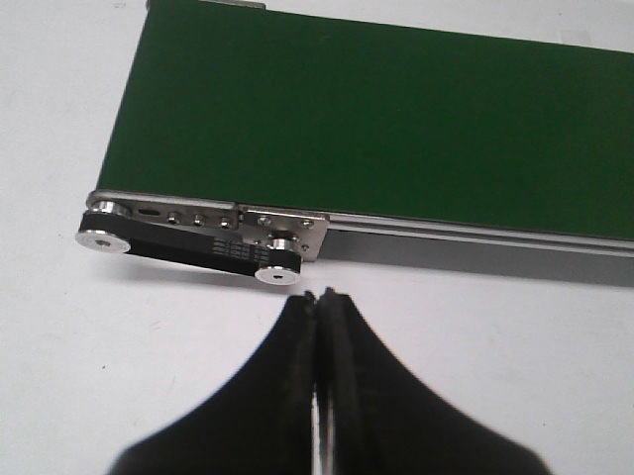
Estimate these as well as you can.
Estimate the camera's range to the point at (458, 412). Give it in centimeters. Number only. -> 6.9
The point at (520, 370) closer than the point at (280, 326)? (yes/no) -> no
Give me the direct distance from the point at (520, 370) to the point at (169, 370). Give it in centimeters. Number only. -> 22.1
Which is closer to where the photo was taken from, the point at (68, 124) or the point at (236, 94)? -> point at (236, 94)
